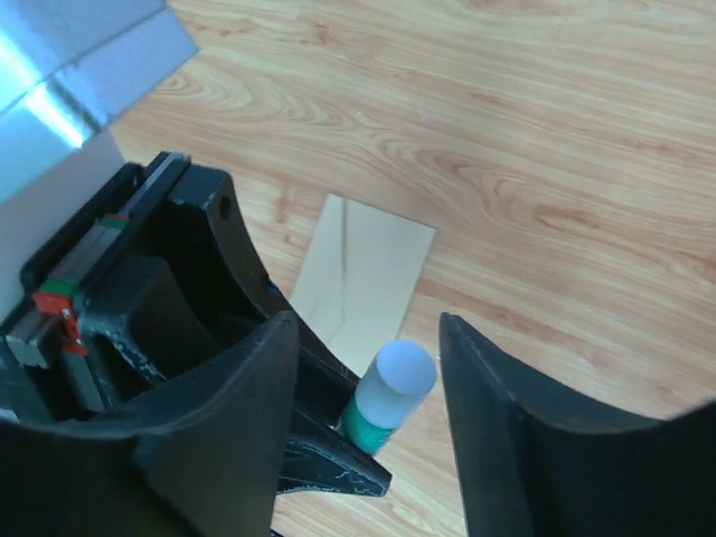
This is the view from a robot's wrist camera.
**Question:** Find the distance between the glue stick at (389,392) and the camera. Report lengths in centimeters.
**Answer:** ~14.2 centimeters

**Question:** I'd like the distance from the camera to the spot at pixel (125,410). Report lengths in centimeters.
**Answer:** ~7.6 centimeters

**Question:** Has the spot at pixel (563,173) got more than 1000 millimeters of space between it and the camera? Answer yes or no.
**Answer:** no

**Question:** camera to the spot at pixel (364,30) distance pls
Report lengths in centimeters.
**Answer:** ~47.2 centimeters

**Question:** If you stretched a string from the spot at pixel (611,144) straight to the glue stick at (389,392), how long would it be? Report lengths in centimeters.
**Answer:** ~35.2 centimeters

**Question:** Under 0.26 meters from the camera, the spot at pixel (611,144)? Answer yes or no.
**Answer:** no

